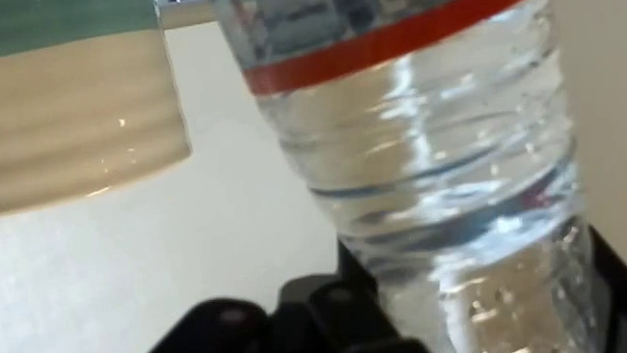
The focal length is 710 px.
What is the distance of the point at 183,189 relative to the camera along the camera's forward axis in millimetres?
1085

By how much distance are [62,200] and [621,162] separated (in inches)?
47.14

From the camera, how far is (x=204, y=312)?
0.12m

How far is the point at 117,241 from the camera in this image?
1019mm

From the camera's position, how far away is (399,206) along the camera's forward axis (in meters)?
0.12

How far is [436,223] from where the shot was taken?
0.12 meters

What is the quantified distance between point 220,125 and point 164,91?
2.482 feet

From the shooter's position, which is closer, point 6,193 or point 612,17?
point 6,193

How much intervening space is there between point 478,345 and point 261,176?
41.83 inches

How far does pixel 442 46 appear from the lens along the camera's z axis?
0.11 meters

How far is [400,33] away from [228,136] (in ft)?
3.39

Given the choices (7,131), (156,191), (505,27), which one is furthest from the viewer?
(156,191)

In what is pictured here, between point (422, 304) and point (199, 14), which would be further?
point (199, 14)

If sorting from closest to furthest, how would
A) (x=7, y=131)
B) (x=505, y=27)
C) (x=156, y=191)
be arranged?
(x=505, y=27)
(x=7, y=131)
(x=156, y=191)

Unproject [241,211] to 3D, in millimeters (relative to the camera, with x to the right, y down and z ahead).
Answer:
(-117, 57, 1167)

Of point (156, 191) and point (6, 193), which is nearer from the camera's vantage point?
point (6, 193)

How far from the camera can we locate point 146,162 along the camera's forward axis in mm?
347

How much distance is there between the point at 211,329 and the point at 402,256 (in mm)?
36

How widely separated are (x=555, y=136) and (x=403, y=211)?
0.03m

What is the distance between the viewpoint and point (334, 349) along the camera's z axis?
0.11 m

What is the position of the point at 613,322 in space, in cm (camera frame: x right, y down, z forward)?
(5.8, 2.8, 13.4)

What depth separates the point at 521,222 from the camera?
12.3 centimetres

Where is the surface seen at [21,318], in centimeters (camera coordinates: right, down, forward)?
(-38.0, 18.5, 94.2)
